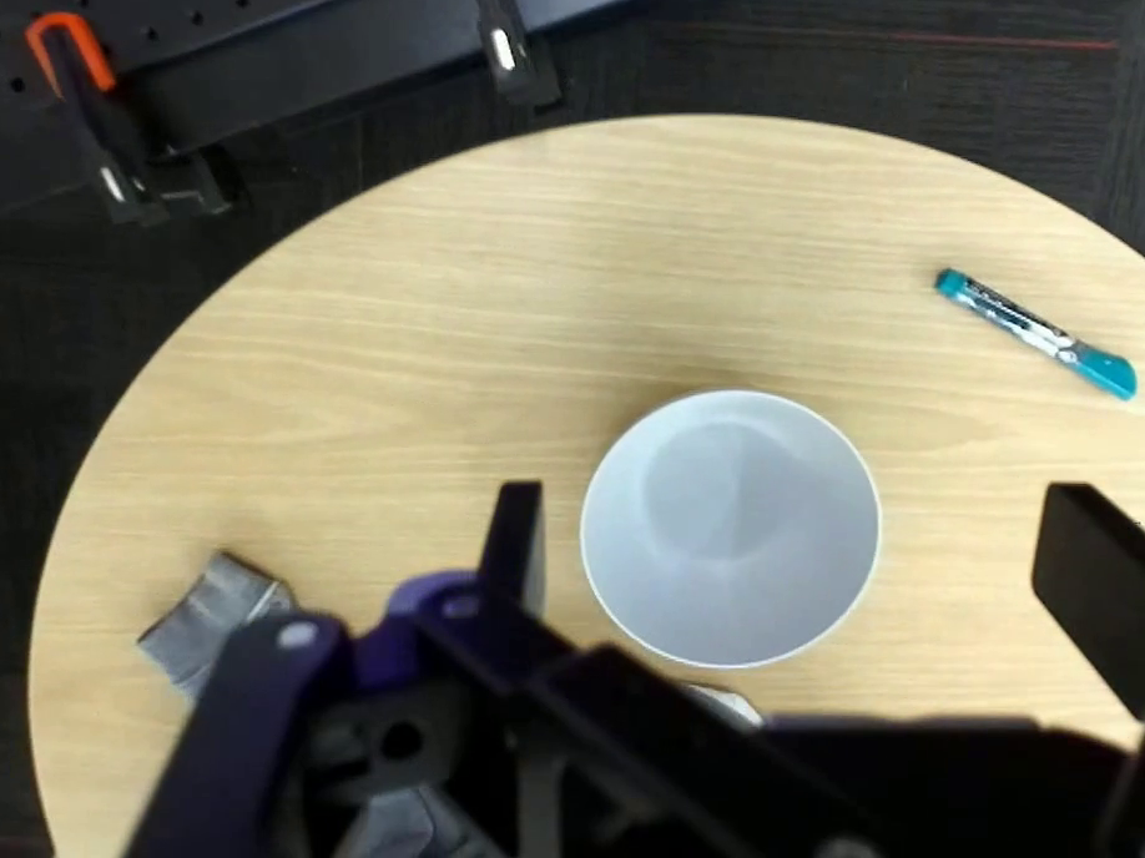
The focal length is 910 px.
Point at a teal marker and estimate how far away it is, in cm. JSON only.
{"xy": [1099, 367], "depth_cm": 54.7}
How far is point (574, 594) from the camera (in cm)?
60.5
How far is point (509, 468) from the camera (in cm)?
58.0
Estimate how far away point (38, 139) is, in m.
0.48
